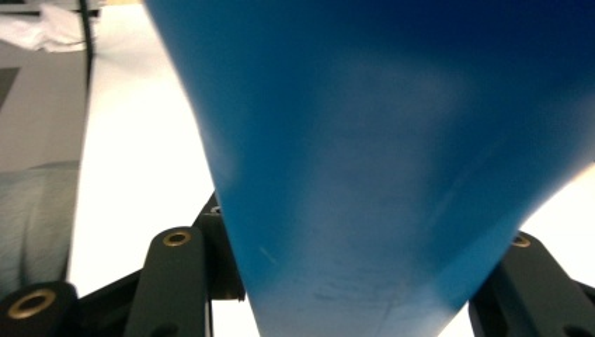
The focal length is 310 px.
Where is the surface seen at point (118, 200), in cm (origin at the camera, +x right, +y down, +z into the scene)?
(-16.5, 3.0, 28.0)

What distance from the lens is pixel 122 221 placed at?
26.7cm

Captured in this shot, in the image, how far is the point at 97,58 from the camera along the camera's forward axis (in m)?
0.419

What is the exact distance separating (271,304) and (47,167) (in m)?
0.501

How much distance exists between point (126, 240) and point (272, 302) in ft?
0.748

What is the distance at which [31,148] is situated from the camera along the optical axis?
3.701 feet

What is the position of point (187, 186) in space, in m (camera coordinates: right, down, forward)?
(-0.107, 0.018, 0.297)

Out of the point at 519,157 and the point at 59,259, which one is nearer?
the point at 519,157

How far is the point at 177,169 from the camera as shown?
1.011 feet

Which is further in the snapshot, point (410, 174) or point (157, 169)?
point (157, 169)

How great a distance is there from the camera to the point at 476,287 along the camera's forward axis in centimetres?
7.0

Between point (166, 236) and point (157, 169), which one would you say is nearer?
point (166, 236)

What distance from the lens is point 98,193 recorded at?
0.283 metres

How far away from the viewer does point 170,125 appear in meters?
0.347

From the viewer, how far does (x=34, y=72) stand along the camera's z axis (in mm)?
1416

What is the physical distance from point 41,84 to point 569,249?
1.828 metres

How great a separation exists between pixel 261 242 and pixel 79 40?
1980 mm
